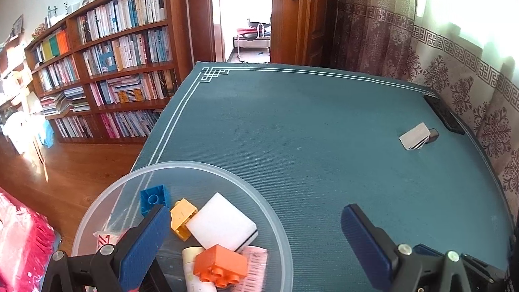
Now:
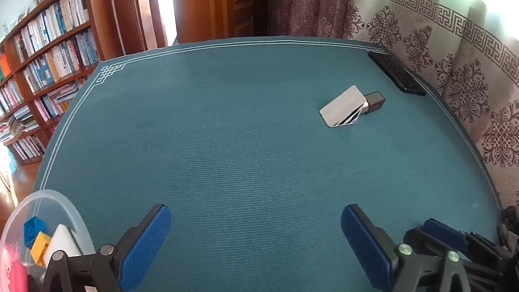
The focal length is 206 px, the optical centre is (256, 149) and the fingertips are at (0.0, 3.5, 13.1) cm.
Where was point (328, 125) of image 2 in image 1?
[405, 148]
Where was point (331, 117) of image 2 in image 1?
[407, 142]
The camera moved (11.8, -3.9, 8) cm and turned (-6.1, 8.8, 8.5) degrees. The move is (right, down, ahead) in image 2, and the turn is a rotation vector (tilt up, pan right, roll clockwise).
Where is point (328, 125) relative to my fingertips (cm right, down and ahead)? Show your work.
In image 1: (405, 148)
Lens distortion: too large to triangulate
Depth ≈ 24.3 cm
Right of the camera ≈ 9.0 cm
Down from the camera ≈ -2.9 cm
From the fingertips = (right, down, depth) - fingertips = (9.0, -2.9, 24.3) - (0.0, 3.5, 13.1) = (9.0, -6.4, 11.2) cm
If I closed now, would that point be between the fingertips? no
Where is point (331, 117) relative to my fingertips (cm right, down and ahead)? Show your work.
In image 1: (407, 142)
Lens distortion: too large to triangulate
Depth ≈ 24.2 cm
Right of the camera ≈ 9.3 cm
Down from the camera ≈ -4.0 cm
From the fingertips = (right, down, depth) - fingertips = (9.3, -4.0, 24.2) - (0.0, 3.5, 13.1) = (9.3, -7.5, 11.1) cm
If I closed now, would that point be between the fingertips? no
